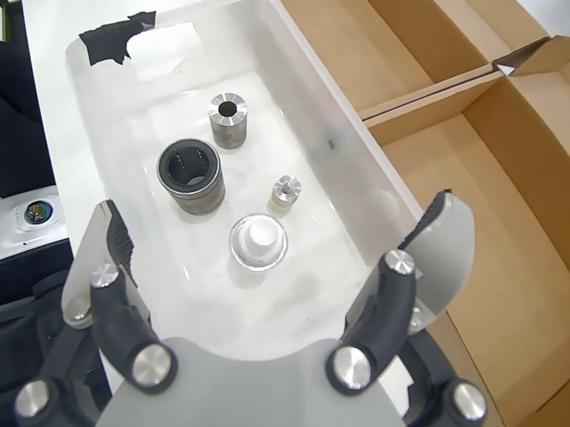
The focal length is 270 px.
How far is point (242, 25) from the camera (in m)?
0.270
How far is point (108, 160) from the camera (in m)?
0.206
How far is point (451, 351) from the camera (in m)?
0.196
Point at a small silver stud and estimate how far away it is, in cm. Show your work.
Position in the image: (286, 189)
Endpoints: (271, 189), (295, 202)
Apparent size = sqrt((295 - 271)^2 + (202 - 189)^2) = 27 px
Physical size: about 2.4 cm
Depth = focal length * physical size / apparent size = 270 * 2.4 / 27 = 24.0 cm
